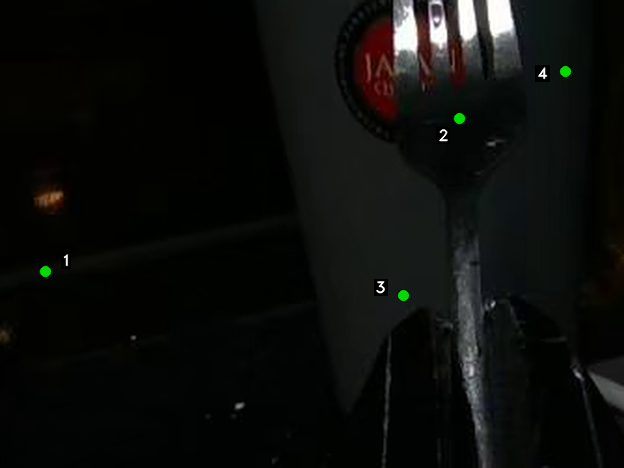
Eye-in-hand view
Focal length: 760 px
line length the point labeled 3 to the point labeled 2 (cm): 15.4
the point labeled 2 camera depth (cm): 12.2
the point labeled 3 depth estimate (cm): 27.1
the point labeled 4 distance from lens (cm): 24.3
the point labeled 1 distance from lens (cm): 40.9
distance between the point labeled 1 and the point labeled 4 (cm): 28.5
